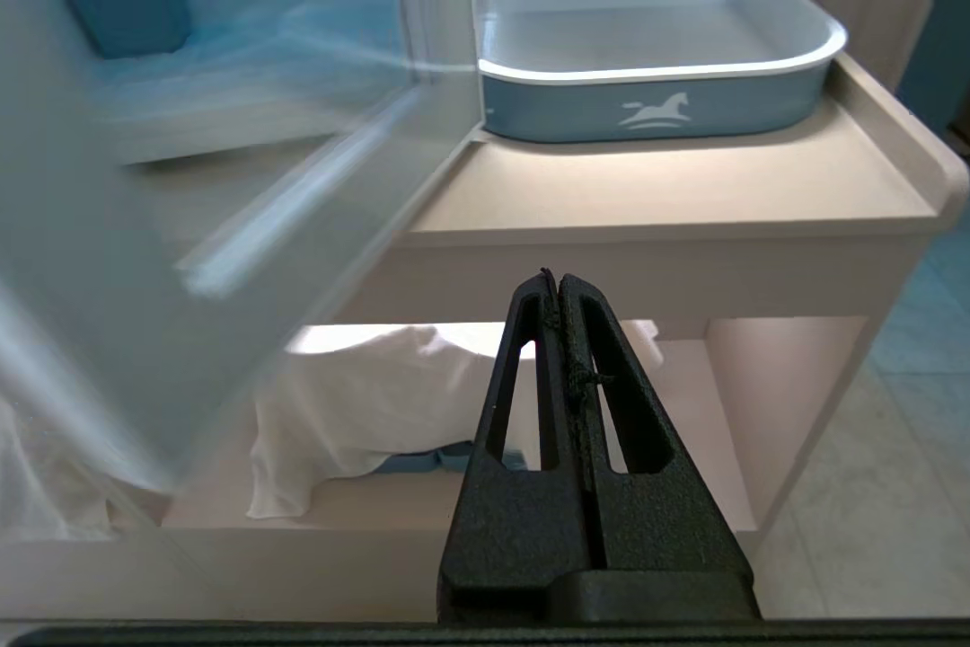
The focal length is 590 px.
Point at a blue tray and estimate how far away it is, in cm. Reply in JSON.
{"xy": [650, 91], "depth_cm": 47.3}
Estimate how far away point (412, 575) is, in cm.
89.7
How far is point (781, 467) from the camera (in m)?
0.688
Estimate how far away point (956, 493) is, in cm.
123.0
